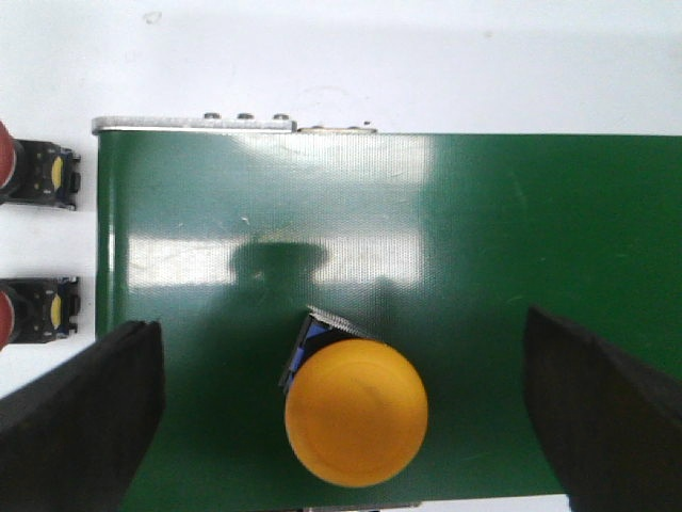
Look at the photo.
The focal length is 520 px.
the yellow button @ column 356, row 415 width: 3.8 cm.
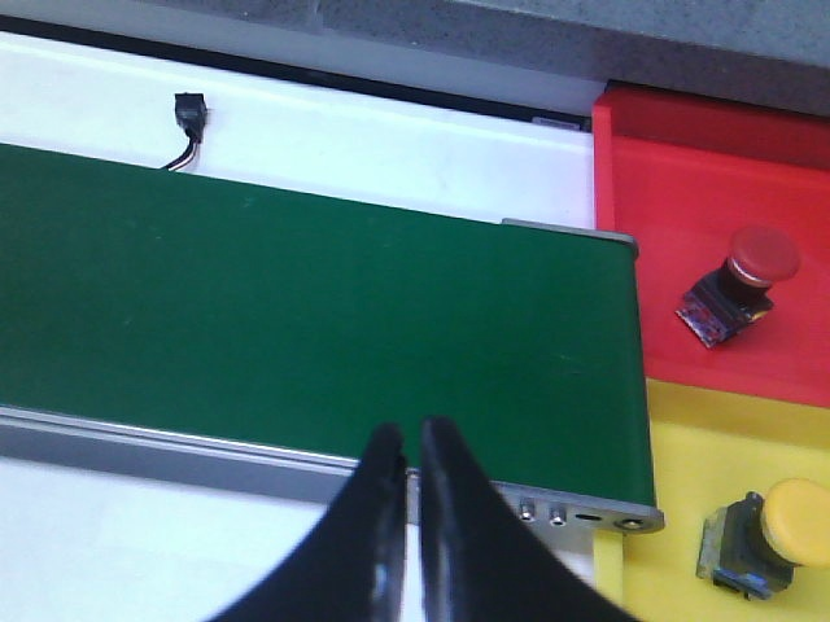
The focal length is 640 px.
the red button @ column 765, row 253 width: 3.8 cm.
